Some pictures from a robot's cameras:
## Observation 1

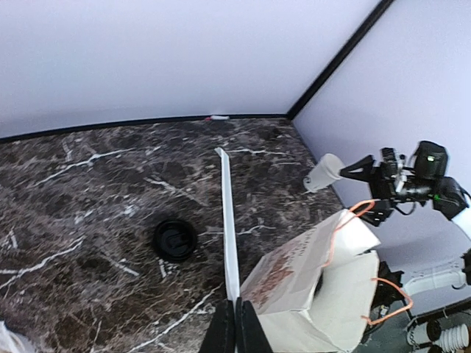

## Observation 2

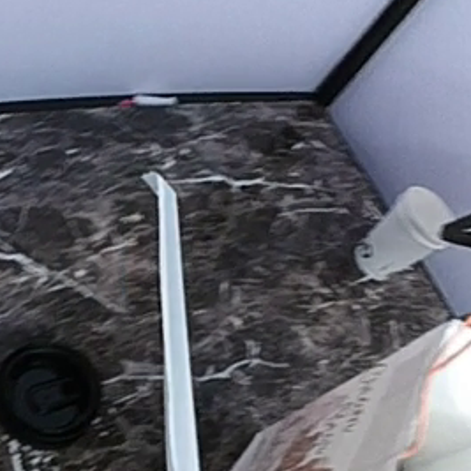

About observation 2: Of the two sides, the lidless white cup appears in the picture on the right.
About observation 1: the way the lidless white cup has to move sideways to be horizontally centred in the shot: left.
